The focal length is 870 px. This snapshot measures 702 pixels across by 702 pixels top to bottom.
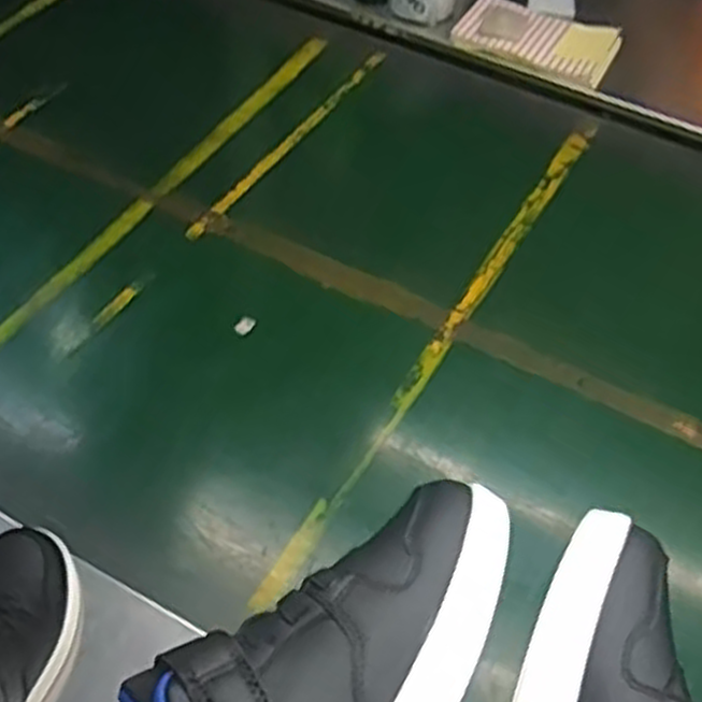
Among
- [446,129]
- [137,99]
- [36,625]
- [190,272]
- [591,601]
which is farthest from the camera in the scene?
[446,129]

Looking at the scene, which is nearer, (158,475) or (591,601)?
(591,601)

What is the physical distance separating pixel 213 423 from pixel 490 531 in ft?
1.586

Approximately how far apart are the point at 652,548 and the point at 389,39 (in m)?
0.921

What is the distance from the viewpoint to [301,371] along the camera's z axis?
810mm

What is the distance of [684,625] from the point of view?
0.655 m

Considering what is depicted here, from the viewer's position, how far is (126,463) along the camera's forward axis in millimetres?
751

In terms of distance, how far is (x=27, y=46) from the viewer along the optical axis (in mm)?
1070

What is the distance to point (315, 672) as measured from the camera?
28.1cm

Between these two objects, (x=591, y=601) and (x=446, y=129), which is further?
(x=446, y=129)

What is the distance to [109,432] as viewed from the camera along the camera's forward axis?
75.4cm

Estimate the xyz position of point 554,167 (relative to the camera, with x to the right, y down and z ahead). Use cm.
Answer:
(22.5, -20.1, 99.3)

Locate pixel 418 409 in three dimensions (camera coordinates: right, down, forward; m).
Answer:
(0.059, 0.053, 0.768)

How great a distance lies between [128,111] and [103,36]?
10.9cm

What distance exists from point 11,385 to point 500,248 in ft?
1.628

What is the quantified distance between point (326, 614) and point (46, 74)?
0.912 metres

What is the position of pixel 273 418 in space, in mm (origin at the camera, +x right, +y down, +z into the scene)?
(-72, 64, 791)

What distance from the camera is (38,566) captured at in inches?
23.28

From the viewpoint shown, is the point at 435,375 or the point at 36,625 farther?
the point at 435,375

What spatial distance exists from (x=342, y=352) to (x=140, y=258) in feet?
0.730

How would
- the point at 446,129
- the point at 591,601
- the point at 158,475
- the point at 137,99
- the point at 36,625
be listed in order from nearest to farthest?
the point at 591,601 < the point at 36,625 < the point at 158,475 < the point at 137,99 < the point at 446,129

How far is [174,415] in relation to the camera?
2.536ft

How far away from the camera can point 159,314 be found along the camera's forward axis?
2.674 feet
